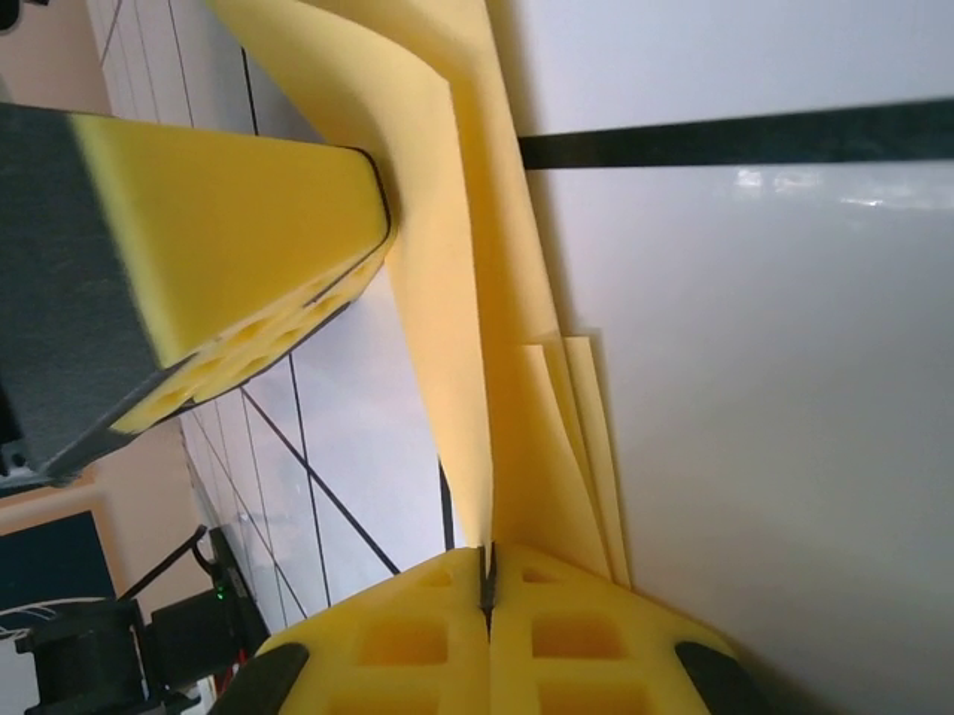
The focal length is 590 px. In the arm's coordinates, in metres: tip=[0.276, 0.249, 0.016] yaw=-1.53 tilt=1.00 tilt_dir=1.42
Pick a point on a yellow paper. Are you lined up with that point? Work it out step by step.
Yellow paper: at (368, 96)
Spot straight below the gripper: (529, 563)
Error right in the image ≈ -0.026 m
Error up in the image ≈ 0.073 m
Image right, in the arm's axes = (cos(yaw), sin(yaw)) = (cos(-1.53), sin(-1.53)) = (0.041, -0.999)
Image up, in the arm's axes = (-sin(yaw), cos(yaw)) = (0.999, 0.041)
Move = error right * image right + error up * image up = -0.026 * (0.041, -0.999) + 0.073 * (0.999, 0.041) = (0.072, 0.029) m
Target = tip + move = (0.276, 0.249) + (0.072, 0.029) = (0.348, 0.278) m
Distance to move = sqrt(0.072^2 + 0.029^2) = 0.078 m
Lined up (within 0.02 m)? 0.078 >= 0.02, so no
